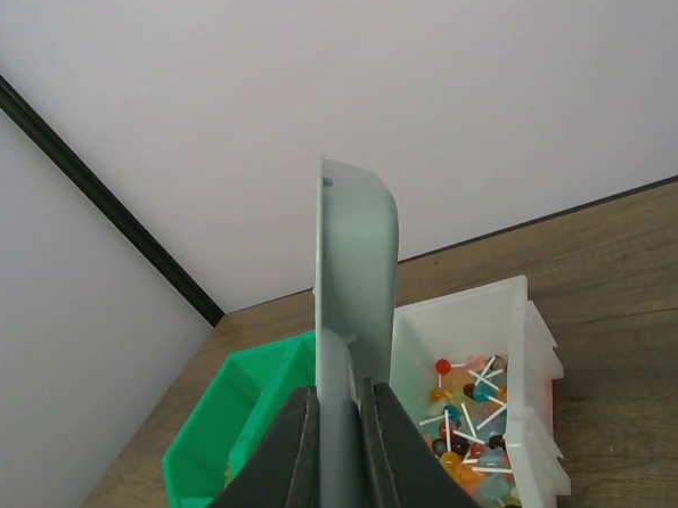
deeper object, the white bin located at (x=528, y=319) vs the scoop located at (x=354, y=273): the white bin
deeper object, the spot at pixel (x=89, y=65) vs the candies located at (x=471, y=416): the spot at pixel (x=89, y=65)
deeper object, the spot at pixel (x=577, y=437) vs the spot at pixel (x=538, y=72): the spot at pixel (x=538, y=72)
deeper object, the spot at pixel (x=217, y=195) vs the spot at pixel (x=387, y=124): the spot at pixel (x=217, y=195)
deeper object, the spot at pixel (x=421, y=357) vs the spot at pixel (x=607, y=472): the spot at pixel (x=421, y=357)
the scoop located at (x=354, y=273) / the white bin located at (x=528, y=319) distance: 9.3 inches
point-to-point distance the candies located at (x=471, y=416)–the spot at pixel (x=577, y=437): 2.9 inches
